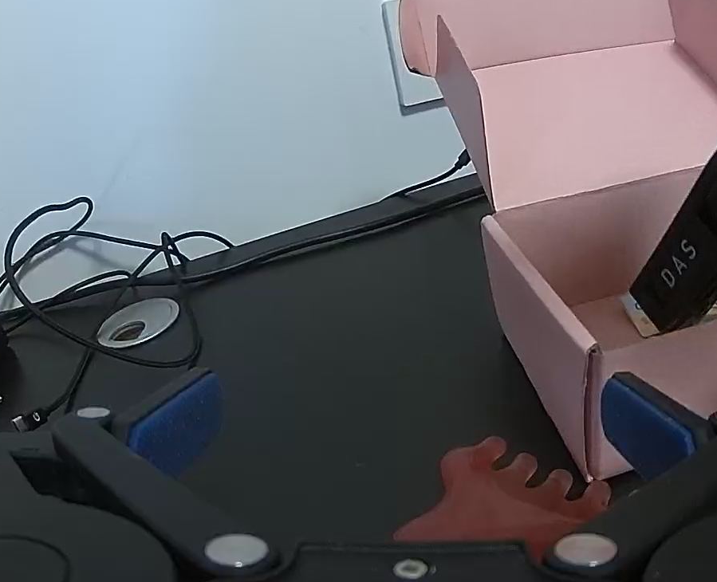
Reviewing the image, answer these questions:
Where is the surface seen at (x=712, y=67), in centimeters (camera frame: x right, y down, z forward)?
(20.6, -12.8, 28.9)

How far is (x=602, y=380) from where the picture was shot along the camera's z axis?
0.167 m

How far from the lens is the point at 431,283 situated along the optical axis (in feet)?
1.138

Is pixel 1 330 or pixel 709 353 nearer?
pixel 709 353

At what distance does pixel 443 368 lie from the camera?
27.3cm

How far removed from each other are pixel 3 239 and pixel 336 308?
29.5 cm

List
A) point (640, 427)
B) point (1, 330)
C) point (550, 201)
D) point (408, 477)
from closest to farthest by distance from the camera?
point (640, 427) → point (408, 477) → point (550, 201) → point (1, 330)

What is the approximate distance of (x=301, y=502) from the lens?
0.711ft

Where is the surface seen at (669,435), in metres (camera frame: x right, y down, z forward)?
(0.057, 0.028, 0.098)

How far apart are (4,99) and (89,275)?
0.519ft

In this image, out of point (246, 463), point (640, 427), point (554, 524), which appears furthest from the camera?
point (246, 463)

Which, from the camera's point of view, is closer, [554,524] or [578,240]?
[554,524]

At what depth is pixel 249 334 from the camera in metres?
0.339

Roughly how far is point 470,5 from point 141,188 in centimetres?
28.3

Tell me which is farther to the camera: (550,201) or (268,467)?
(550,201)

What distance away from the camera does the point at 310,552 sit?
0.217ft

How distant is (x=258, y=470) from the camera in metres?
0.237

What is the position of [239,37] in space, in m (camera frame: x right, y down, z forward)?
(-0.095, -0.192, 0.426)

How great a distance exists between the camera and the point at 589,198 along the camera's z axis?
0.263 m

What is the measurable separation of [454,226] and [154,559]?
371 mm

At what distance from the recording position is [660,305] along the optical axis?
178 mm

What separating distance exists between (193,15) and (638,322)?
0.374 meters

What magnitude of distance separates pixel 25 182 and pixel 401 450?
0.368m
